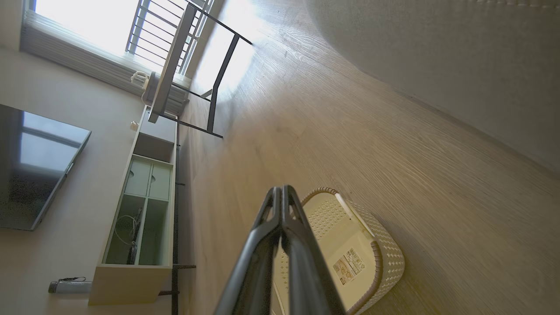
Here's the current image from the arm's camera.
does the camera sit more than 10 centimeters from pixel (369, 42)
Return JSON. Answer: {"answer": true}
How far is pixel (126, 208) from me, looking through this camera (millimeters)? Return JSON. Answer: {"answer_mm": 1483}
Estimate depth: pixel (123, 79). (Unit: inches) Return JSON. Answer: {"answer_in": 125.2}
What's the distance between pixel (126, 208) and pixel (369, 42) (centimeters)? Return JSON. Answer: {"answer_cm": 174.4}
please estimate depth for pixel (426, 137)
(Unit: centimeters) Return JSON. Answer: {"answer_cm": 49.5}
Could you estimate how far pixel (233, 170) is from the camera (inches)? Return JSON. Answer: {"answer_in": 55.3}
